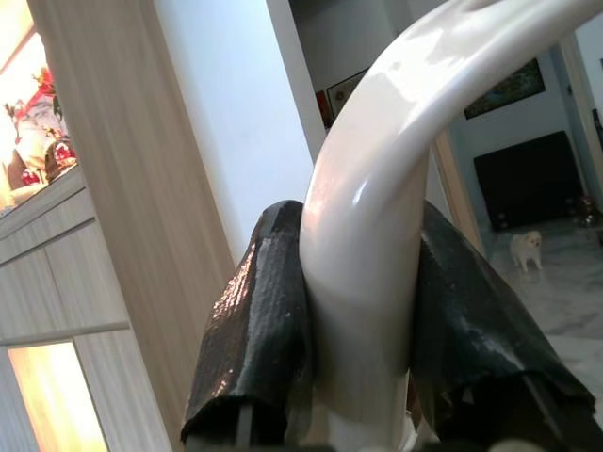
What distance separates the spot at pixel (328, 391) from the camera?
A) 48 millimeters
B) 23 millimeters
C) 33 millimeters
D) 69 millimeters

D

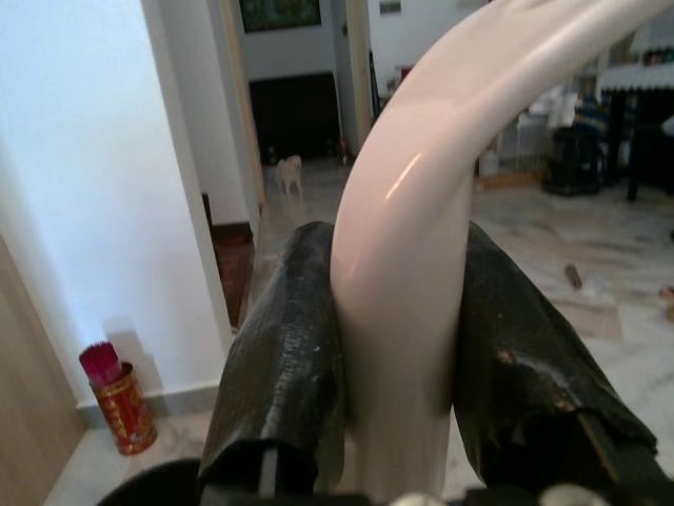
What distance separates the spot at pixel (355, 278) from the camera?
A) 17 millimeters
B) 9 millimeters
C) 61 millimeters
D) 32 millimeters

C

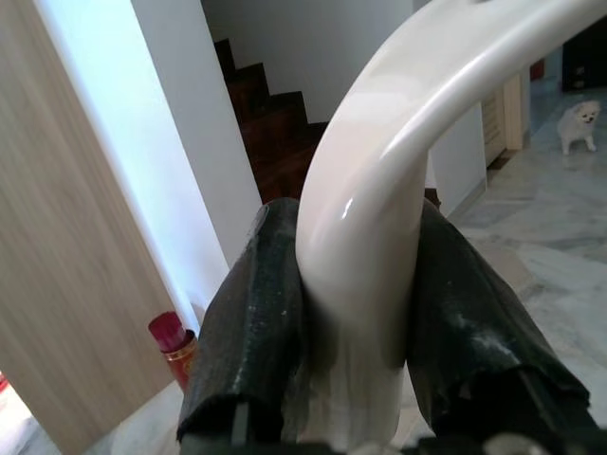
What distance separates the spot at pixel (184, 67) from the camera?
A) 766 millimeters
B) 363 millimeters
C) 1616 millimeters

A

